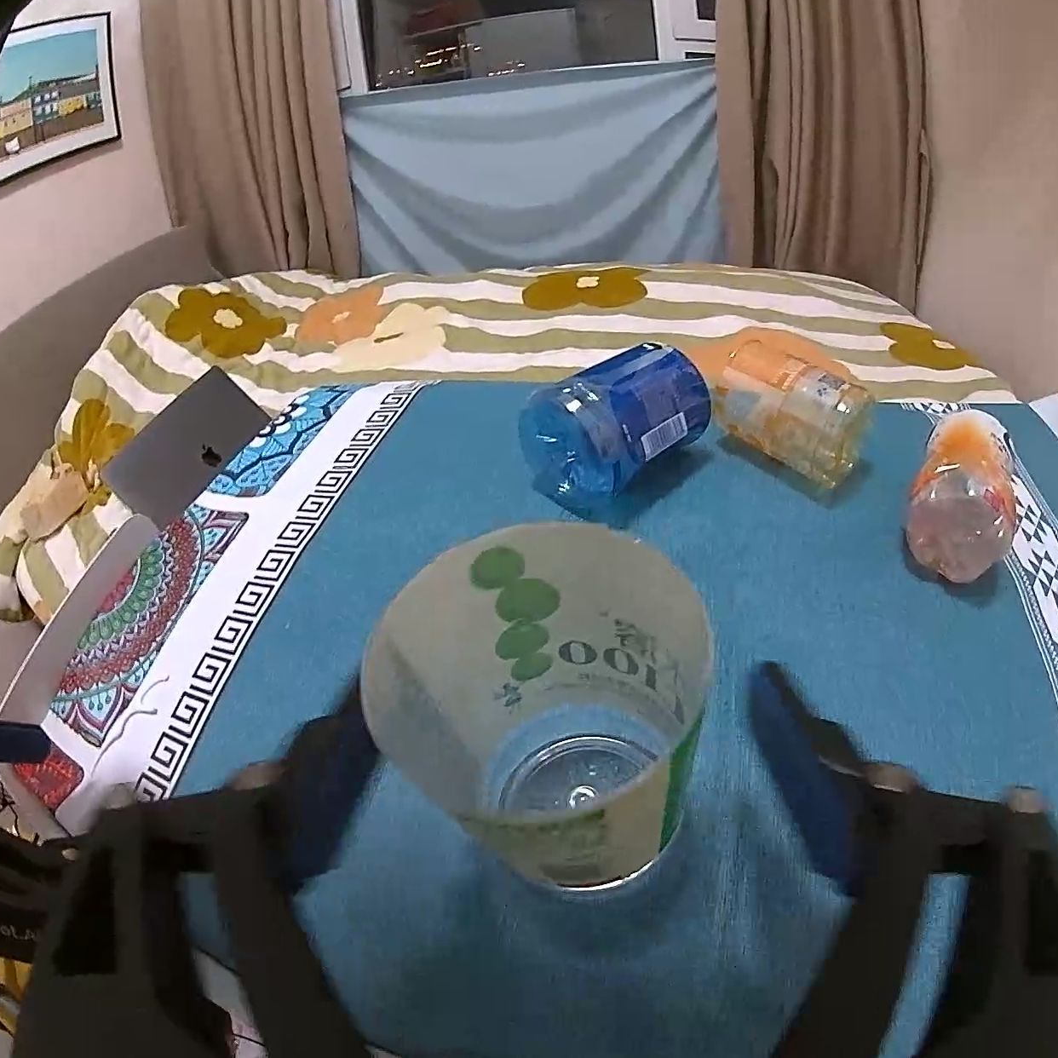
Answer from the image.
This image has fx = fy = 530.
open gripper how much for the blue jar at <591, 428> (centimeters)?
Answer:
5.6 centimeters
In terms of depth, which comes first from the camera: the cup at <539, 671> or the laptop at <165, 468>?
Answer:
the cup
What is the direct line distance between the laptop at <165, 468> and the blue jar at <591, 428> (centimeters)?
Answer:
60.4 centimeters
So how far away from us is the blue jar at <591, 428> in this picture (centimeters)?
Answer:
23.2 centimeters
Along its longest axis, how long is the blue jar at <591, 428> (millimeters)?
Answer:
103 millimeters
